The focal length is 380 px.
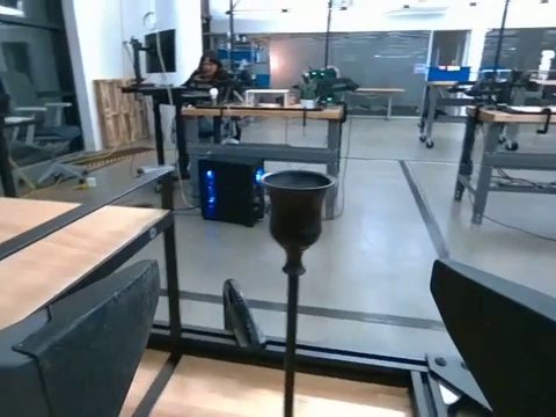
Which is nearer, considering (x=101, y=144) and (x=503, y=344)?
(x=503, y=344)

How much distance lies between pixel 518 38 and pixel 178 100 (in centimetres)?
411.9

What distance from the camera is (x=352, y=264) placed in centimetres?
230.9

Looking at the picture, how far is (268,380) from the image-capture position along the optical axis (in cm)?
32.5

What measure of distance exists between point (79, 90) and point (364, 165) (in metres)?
3.764

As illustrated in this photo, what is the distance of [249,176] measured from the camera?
8.848 feet

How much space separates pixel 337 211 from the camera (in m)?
3.179

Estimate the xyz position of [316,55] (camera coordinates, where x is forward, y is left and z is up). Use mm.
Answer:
(5256, -538, 2147)

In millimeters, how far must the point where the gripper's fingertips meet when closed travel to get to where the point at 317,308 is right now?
1838

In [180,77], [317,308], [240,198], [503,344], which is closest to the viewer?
[503,344]

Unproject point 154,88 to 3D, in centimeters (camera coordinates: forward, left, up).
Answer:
(324.1, 107.9, 104.8)

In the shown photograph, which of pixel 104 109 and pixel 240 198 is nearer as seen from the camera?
pixel 240 198

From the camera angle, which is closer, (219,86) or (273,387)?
(273,387)

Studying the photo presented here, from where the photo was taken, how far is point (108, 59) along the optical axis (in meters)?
5.029

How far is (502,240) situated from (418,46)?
3759 mm

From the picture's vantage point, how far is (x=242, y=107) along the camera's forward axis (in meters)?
2.852

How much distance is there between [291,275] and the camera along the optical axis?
0.578 ft

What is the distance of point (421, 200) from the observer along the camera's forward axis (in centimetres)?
341.4

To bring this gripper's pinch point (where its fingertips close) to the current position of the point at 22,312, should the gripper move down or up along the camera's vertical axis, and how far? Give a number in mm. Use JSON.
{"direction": "down", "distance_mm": 29}

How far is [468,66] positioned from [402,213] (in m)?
3.289

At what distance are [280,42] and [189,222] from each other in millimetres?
3497

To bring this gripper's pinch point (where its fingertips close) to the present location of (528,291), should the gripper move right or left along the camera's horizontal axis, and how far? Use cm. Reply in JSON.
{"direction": "right", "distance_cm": 4.8}

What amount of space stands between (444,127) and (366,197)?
12.238 ft

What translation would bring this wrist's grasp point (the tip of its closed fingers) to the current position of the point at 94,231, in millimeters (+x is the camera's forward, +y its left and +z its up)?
(145, 134, 3)

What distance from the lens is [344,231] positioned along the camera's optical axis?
2787mm

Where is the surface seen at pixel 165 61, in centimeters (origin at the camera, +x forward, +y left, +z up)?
(332.2, 101.3, 131.2)

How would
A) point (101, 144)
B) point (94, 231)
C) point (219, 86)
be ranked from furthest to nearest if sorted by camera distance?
1. point (101, 144)
2. point (219, 86)
3. point (94, 231)
